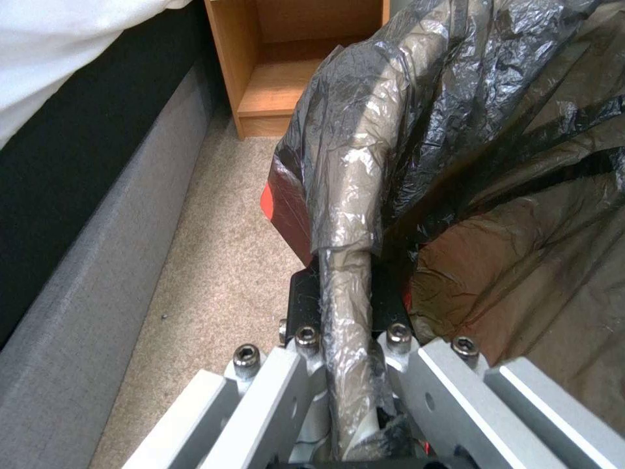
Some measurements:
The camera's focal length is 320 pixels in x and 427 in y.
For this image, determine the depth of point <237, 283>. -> ~61.1 cm
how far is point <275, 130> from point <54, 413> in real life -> ~61.6 cm
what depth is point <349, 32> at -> ~94.2 cm
